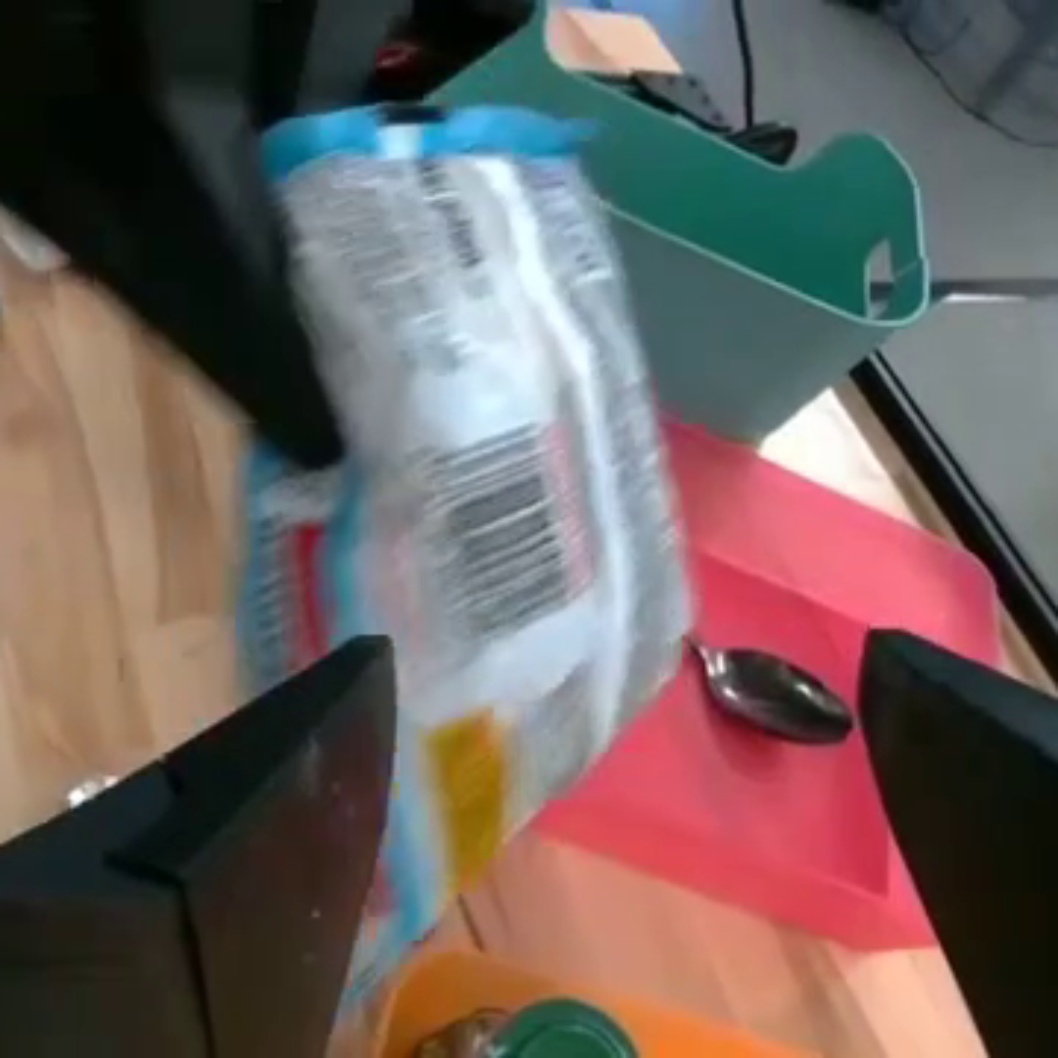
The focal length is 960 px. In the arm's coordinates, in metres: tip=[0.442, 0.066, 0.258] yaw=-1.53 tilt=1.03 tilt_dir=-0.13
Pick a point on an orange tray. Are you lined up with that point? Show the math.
Orange tray: at (456, 983)
Spot straight below the gripper: (391, 1017)
Error right in the image ≈ 0.018 m
Error up in the image ≈ 0.010 m
Image right, in the arm's axes = (cos(yaw), sin(yaw)) = (cos(-1.53), sin(-1.53)) = (0.041, -0.999)
Image up, in the arm's axes = (-sin(yaw), cos(yaw)) = (0.999, 0.041)
Move = error right · image right + error up · image up = 0.018 · (0.041, -0.999) + 0.010 · (0.999, 0.041) = (0.011, -0.018) m
Goal = tip + move = (0.442, 0.066) + (0.011, -0.018) = (0.453, 0.048) m
Length of the move = √(0.011² + (-0.018)²) = 0.021 m
Lined up (within 0.02 m)? 0.021 ≥ 0.02, so no
